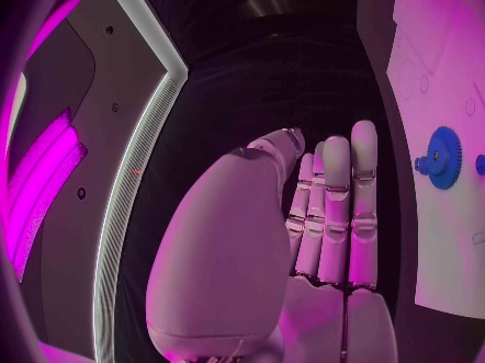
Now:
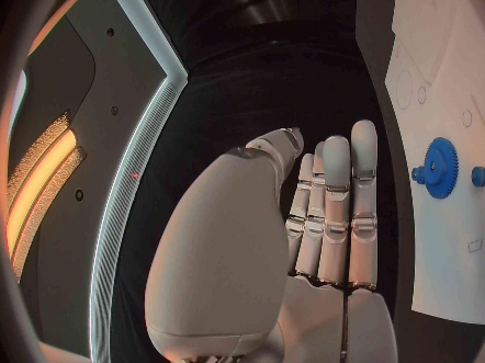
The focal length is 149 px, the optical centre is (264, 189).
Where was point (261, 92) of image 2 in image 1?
[262, 85]
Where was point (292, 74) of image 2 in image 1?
[293, 66]
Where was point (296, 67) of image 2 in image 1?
[297, 60]
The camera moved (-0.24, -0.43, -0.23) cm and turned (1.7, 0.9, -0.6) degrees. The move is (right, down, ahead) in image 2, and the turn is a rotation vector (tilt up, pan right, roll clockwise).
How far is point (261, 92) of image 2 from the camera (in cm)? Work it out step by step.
In image 1: (262, 85)
Lens distortion: too large to triangulate
Estimated depth ≈ 94.9 cm
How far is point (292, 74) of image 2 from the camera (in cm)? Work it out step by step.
In image 1: (293, 66)
Lens distortion: too large to triangulate
Estimated depth ≈ 90.4 cm
